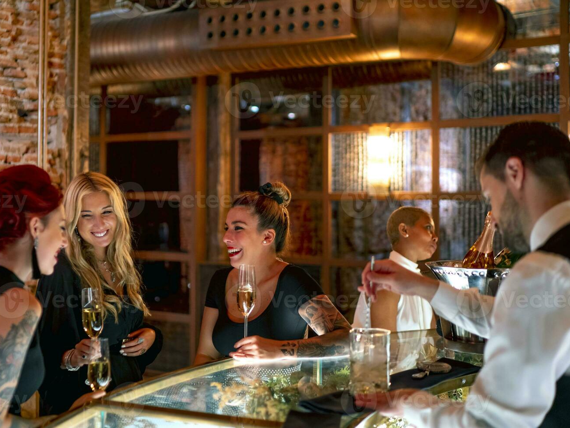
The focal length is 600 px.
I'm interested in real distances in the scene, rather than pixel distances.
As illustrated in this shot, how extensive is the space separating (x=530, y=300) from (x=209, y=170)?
15.5ft

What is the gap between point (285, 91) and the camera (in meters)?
5.44

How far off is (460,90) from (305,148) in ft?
4.59

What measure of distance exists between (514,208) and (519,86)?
3782mm

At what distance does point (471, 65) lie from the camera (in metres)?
4.81

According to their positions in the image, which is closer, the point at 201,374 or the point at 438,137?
the point at 201,374

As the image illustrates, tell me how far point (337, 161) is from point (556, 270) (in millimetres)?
4135

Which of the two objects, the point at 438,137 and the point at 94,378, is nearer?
the point at 94,378

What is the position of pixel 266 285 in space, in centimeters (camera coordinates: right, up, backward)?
(-8, -31, -265)

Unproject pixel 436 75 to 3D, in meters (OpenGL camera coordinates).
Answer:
(1.22, 1.11, -4.88)

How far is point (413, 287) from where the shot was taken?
1522 mm

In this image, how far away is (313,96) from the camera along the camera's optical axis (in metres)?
5.32

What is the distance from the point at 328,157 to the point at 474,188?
48.4 inches

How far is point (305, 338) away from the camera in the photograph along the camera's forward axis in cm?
258

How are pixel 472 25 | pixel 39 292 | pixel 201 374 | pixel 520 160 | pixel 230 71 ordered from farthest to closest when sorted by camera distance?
1. pixel 230 71
2. pixel 472 25
3. pixel 39 292
4. pixel 201 374
5. pixel 520 160

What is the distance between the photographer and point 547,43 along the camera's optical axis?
4.47 meters

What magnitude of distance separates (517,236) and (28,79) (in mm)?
3096

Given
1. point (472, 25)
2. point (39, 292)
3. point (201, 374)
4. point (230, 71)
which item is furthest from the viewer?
point (230, 71)

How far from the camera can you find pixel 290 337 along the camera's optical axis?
2528 mm

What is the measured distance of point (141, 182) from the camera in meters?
6.07

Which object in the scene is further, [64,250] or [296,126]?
[296,126]

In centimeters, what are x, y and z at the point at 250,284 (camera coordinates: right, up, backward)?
(-12, -25, -214)

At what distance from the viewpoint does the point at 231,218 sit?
2738 millimetres
